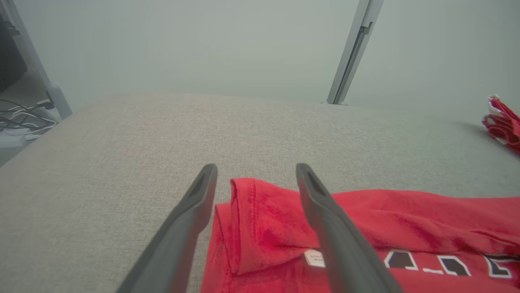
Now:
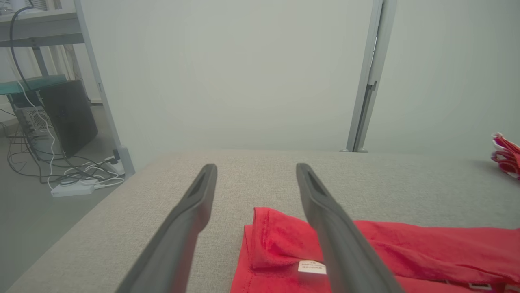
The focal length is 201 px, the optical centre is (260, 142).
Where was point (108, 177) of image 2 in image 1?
[44, 125]
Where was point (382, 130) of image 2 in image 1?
[365, 84]
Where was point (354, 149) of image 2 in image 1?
[334, 101]
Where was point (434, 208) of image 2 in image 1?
[441, 176]
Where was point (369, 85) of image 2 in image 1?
[362, 27]
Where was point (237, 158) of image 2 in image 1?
[203, 106]
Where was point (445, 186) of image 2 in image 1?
[445, 150]
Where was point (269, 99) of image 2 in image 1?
[244, 33]
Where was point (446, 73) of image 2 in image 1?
[442, 25]
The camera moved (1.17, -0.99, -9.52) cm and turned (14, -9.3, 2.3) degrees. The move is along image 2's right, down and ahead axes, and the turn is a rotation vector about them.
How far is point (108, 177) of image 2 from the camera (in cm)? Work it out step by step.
In image 1: (44, 125)
Lens distortion: too large to triangulate
Estimated depth ≈ 112.7 cm
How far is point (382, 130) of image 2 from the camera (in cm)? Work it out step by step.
In image 1: (365, 84)
Lens distortion: small
With the camera's turn undone = (365, 84) rotated by (-14, 9.3, -2.3) degrees = (403, 126)
Parallax in x = 403 - 382 = 21 px
Pixels from centre = 403 - 260 = 143 px
Depth = (focal length × move right - pixels from centre × move ahead) / parallax = (201 × 1.17 - 143 × (-9.52)) / 21 = (235.17 - (-1361.36)) / 21 = 1596.53 / 21 = 76.0 cm
